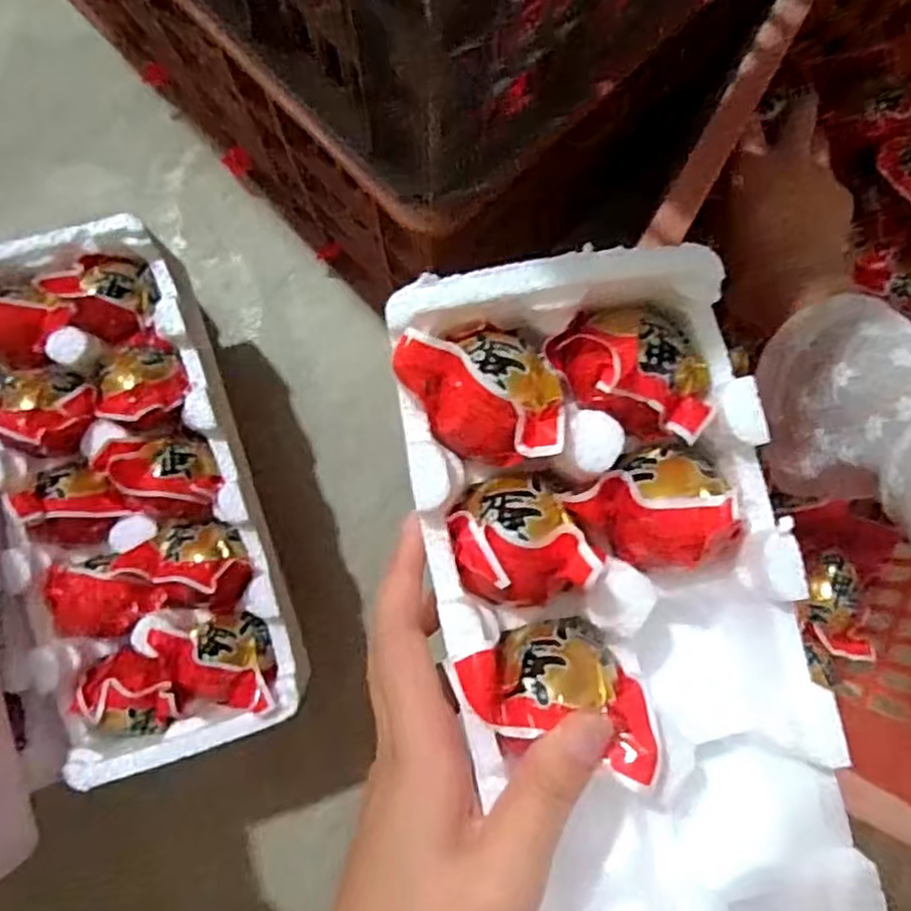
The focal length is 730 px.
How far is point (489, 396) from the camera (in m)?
0.232
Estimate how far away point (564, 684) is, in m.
0.226
